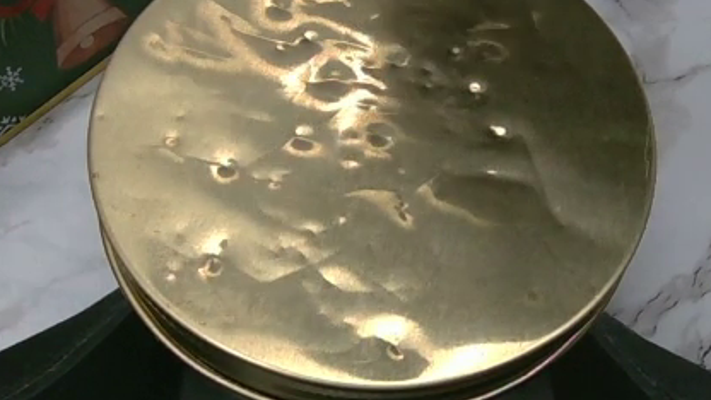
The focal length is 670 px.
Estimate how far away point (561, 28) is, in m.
0.106
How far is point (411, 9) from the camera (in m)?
0.106
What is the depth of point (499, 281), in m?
0.087
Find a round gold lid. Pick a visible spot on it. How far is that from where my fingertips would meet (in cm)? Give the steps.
Where the fingertips would meet: at (380, 304), depth ~ 14.9 cm
Round gold lid: at (373, 156), depth ~ 9.3 cm
Ahead = object depth - fingertip depth = 9.3 - 14.9 = -5.6 cm
Right of the fingertips ~ 0.1 cm
Down from the fingertips ~ -2.8 cm
Straight-line distance = sqrt(ahead**2 + right**2 + down**2) = sqrt((-5.6)**2 + 0.1**2 + (-2.8)**2) = 6.3 cm
